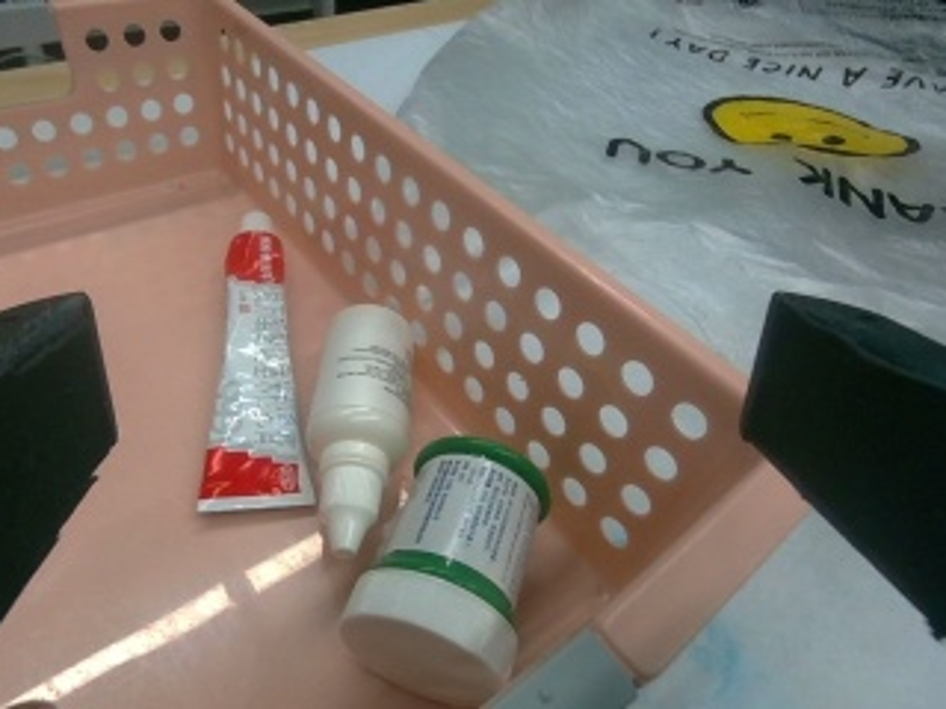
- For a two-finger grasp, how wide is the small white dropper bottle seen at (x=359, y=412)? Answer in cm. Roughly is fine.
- ~3 centimetres
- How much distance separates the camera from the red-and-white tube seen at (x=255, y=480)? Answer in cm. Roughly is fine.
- ~19 centimetres
